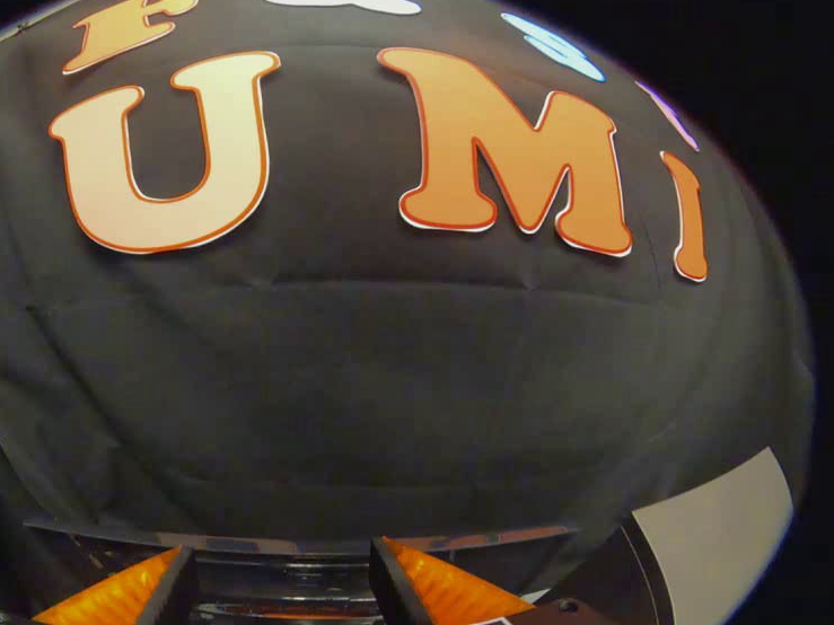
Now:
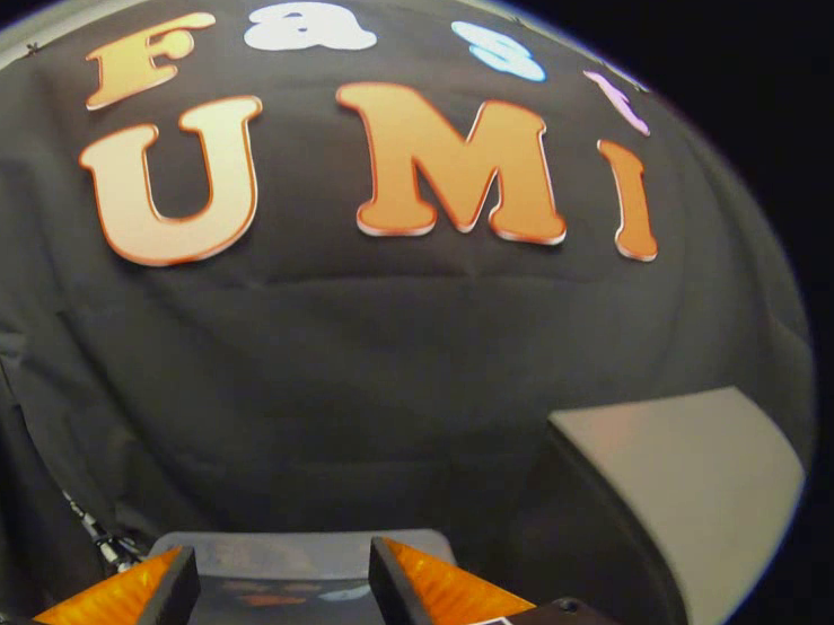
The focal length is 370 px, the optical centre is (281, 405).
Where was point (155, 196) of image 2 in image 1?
[136, 171]
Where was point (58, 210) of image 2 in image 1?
[24, 187]
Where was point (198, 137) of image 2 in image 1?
[194, 97]
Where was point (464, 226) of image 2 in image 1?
[528, 227]
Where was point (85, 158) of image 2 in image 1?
[55, 127]
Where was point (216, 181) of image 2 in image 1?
[215, 151]
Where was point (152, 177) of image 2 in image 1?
[134, 147]
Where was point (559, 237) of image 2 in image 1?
[625, 250]
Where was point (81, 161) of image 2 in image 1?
[51, 132]
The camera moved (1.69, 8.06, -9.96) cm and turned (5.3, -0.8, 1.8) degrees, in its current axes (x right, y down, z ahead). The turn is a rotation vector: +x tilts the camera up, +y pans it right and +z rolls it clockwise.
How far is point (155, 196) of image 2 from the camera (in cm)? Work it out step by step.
Same point in image 1: (136, 171)
Lens distortion: too large to triangulate
Depth ≈ 46.3 cm
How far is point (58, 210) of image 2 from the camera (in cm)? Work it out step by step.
Same point in image 1: (24, 187)
Lens distortion: too large to triangulate
Depth ≈ 48.6 cm
